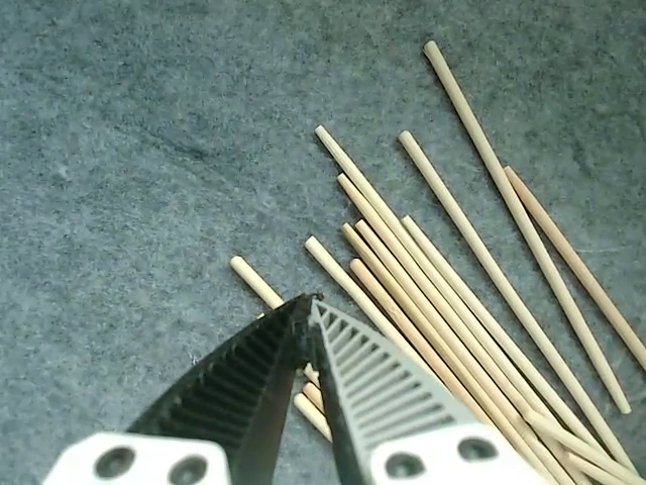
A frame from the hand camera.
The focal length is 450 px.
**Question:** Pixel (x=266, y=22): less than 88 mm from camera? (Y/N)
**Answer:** N.

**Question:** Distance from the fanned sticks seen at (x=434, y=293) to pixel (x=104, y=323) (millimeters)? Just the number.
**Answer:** 142

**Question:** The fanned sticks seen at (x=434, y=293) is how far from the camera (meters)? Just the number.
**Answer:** 0.201

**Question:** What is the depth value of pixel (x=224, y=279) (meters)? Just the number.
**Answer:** 0.198

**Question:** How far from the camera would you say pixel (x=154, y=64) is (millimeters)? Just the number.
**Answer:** 204

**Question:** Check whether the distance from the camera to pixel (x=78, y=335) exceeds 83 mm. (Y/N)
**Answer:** Y.

